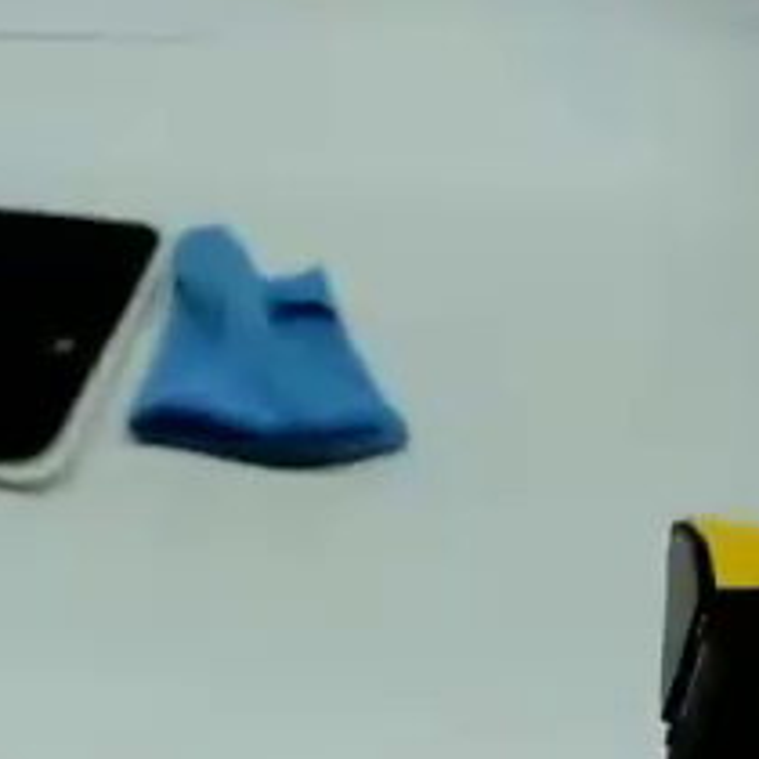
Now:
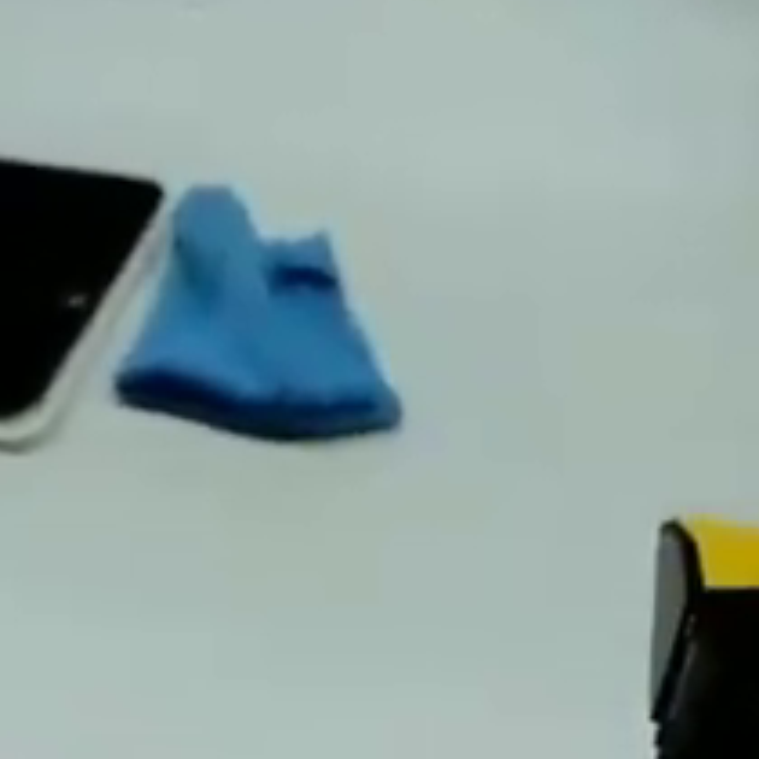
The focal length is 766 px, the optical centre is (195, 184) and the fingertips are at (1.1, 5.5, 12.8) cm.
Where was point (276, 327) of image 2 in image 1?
[281, 359]
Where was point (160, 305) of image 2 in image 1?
[166, 344]
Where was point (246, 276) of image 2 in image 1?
[248, 312]
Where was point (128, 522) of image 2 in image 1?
[148, 555]
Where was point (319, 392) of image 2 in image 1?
[327, 420]
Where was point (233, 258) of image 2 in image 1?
[235, 296]
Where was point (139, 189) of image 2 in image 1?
[134, 233]
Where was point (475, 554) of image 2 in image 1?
[486, 567]
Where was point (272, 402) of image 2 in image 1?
[285, 433]
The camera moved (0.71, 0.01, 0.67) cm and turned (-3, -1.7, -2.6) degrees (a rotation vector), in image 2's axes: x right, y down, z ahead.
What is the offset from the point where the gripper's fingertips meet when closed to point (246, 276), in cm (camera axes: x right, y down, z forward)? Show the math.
Same point in image 1: (248, 312)
Lens distortion: small
With the camera's turn undone = (248, 312) rotated by (3, 1.7, 2.6) degrees = (265, 274)
Shift in x = 265 - 246 = 19 px
Pixels from centre = 265 - 195 = 70 px
Depth = (focal length * move right - pixels from centre * move ahead) / shift = (766 * 0.71 - 70 * 0.67) / 19 = (543.86 - 46.9) / 19 = 496.96 / 19 = 26.2 cm
Right of the camera = (x - centre x) * depth / focal length = (246 - 195) * 26.2 / 766 = 1.7 cm
Down from the camera = (y - centre y) * depth / focal length = (276 - 184) * 26.2 / 766 = 3.1 cm
From the fingertips = (right, down, depth) - fingertips = (1.7, 3.1, 26.2) - (1.1, 5.5, 12.8) = (0.6, -2.4, 13.4) cm
If I closed now, would that point be between the fingertips? no
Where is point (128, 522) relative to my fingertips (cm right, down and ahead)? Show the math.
Same point in image 1: (148, 555)
Lens distortion: large, but it has little effect on this depth
With the camera's turn undone = (148, 555) rotated by (3, 1.7, 2.6) degrees = (156, 504)
Shift in x = 156 - 128 = 28 px
Pixels from centre = 156 - 195 = -39 px
Depth = (focal length * move right - pixels from centre * move ahead) / shift = (766 * 0.71 - (-39) * 0.67) / 28 = (543.86 - (-26.13)) / 28 = 569.99 / 28 = 20.4 cm
Right of the camera ≈ -1.9 cm
Down from the camera ≈ 9.7 cm
From the fingertips = (right, down, depth) - fingertips = (-1.9, 9.7, 20.4) - (1.1, 5.5, 12.8) = (-3.0, 4.2, 7.6) cm
If I closed now, would that point be between the fingertips? no
